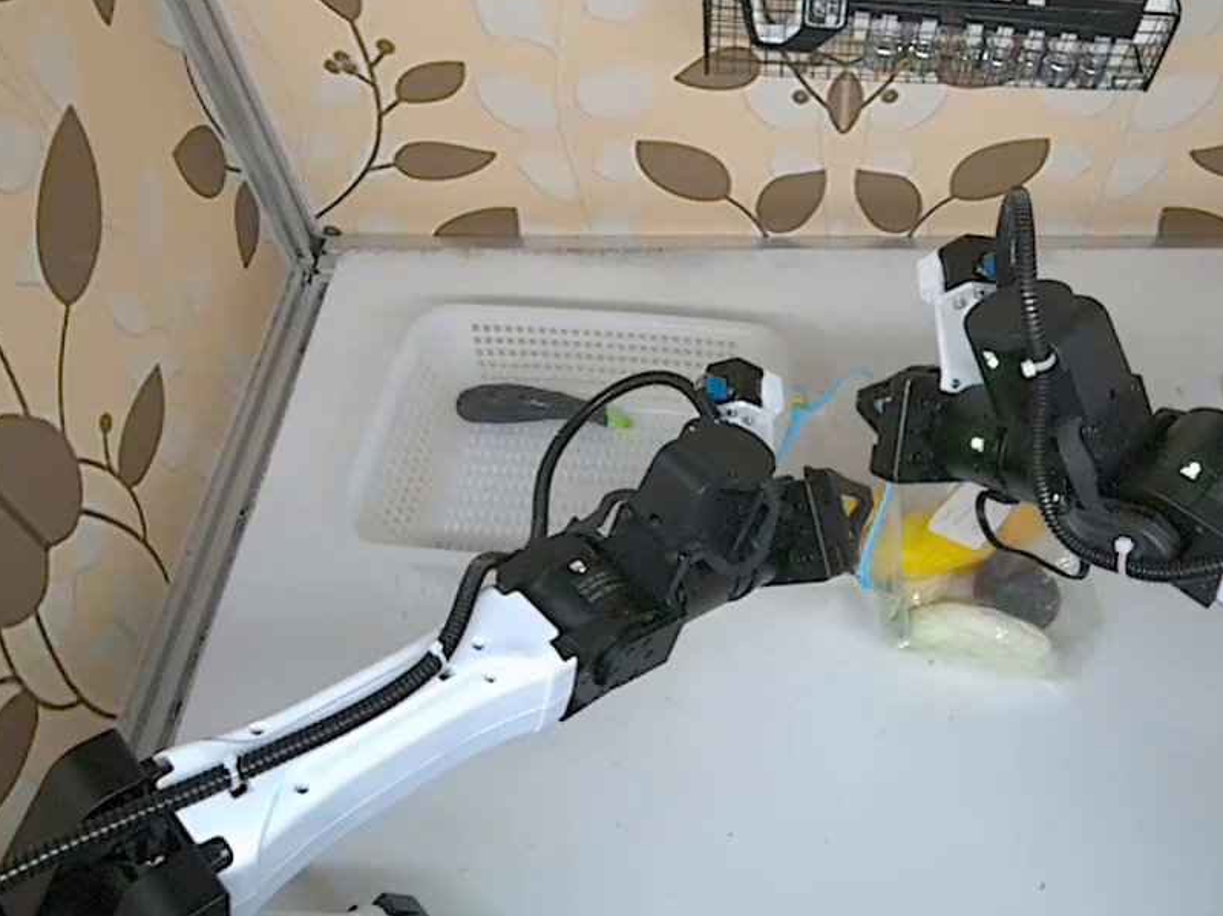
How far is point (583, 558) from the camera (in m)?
0.598
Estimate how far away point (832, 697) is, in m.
0.916
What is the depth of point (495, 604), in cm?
56.0
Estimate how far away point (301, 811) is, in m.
0.448
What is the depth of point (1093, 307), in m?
0.546
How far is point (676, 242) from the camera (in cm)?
125.1
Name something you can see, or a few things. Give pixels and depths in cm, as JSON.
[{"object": "white radish toy", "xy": [998, 641], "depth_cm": 88.0}]
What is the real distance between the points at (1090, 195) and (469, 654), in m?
0.898
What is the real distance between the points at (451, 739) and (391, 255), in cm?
82.1
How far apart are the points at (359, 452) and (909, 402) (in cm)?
52.6
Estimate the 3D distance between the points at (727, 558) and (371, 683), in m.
0.208
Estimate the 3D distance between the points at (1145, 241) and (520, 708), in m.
0.962
